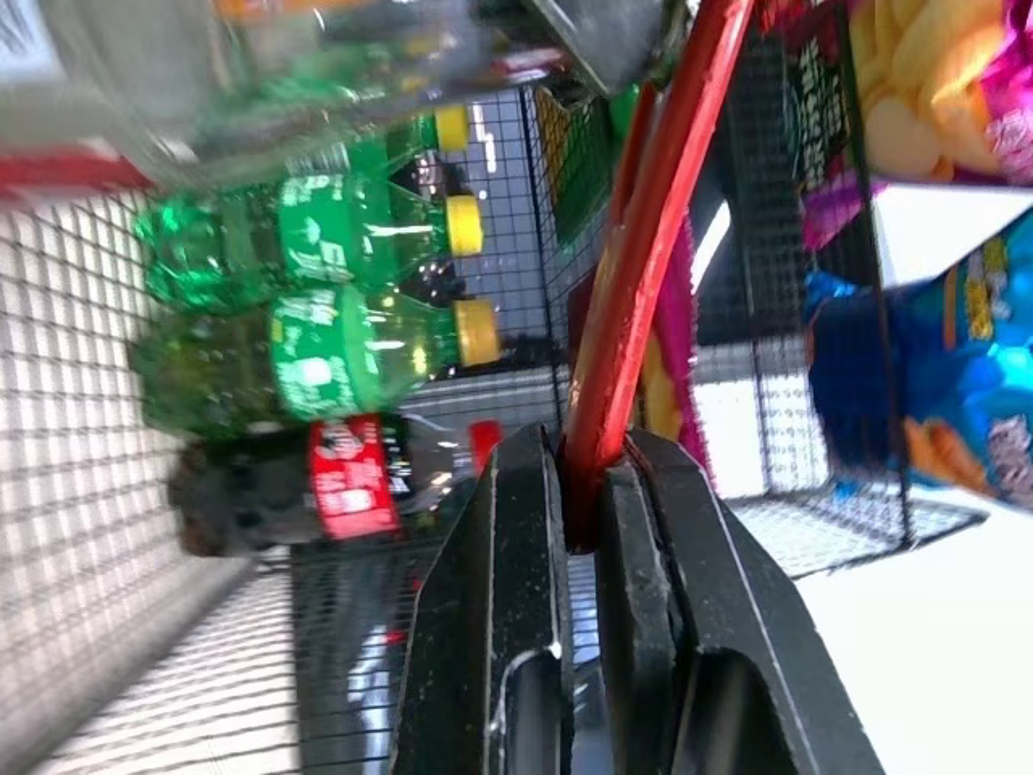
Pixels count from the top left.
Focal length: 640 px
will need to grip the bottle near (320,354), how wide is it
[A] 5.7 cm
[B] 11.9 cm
A
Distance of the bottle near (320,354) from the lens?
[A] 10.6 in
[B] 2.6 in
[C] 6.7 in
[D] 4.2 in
A
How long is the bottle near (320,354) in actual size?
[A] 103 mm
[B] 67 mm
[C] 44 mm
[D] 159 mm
D
